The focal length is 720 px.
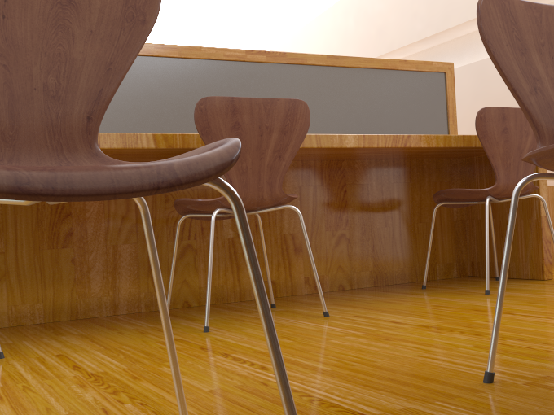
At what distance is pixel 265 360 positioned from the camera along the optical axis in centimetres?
159

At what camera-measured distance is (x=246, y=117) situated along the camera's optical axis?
2165mm

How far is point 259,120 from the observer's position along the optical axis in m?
2.18

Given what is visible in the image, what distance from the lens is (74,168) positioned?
25.1 inches

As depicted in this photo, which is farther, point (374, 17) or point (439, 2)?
point (374, 17)

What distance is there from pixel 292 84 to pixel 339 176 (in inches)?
17.3

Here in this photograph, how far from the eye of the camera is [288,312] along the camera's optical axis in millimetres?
2439

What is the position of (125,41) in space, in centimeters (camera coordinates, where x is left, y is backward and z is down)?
(20, -97, -22)

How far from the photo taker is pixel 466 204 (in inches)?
120

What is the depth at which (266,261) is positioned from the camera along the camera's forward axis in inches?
101

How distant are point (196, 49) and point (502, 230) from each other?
1547 millimetres

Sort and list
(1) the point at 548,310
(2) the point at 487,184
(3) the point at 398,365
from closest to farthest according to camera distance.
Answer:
(3) the point at 398,365 < (1) the point at 548,310 < (2) the point at 487,184

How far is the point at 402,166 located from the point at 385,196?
0.17m

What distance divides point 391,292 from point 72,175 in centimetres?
239

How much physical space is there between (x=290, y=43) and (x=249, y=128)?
14.4ft

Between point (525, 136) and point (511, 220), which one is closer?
point (511, 220)

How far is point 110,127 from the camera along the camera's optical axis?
8.85 feet

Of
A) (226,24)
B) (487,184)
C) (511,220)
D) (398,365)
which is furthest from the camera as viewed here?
(226,24)

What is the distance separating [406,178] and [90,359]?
6.31 ft

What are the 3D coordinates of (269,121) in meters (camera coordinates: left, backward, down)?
(0.02, -2.20, -0.26)

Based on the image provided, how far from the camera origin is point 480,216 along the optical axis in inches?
131

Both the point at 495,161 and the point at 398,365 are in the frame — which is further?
the point at 495,161

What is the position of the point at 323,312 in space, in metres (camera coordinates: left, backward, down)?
(-0.15, -2.26, 0.33)
